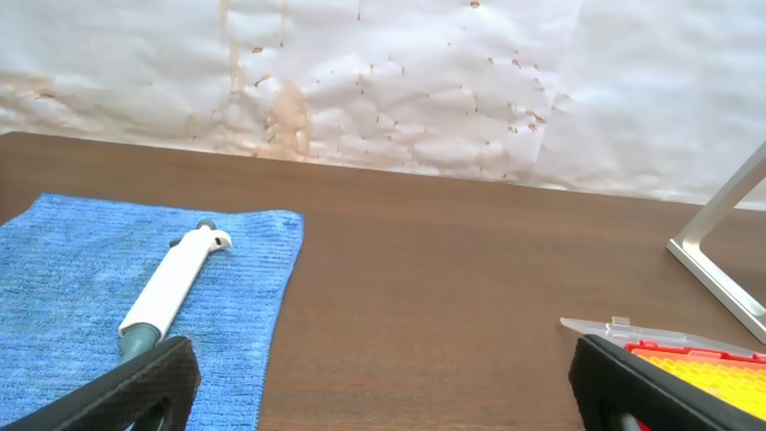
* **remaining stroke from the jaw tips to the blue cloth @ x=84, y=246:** 22.9 centimeters.
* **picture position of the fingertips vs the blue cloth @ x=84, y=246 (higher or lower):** Lower.
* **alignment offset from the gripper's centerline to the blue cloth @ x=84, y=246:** Left: 29.6 centimeters; down: 11.6 centimeters.
